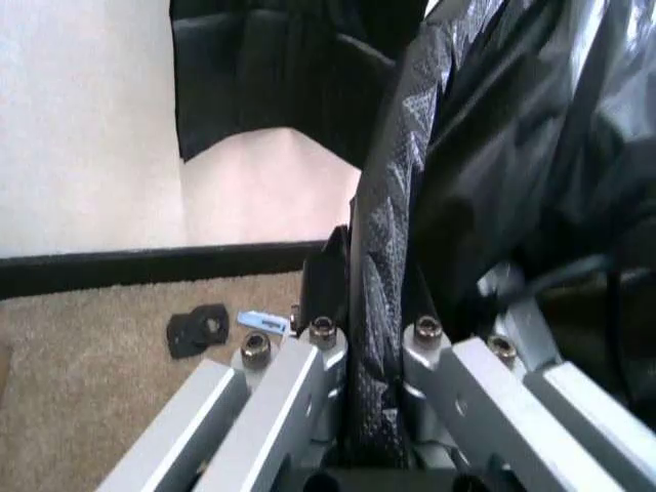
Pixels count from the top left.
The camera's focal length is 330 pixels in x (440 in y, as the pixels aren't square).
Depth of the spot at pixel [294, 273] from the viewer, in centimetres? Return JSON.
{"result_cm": 63.0}
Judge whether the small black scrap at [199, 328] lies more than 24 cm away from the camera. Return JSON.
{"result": true}
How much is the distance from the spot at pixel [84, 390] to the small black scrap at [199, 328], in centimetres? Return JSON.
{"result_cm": 15.0}
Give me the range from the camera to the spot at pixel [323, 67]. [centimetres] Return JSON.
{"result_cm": 42.8}
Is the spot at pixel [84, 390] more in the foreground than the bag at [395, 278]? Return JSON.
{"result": false}
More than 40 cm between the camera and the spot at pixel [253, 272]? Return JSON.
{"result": true}
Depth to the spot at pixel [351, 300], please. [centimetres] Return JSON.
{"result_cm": 9.8}
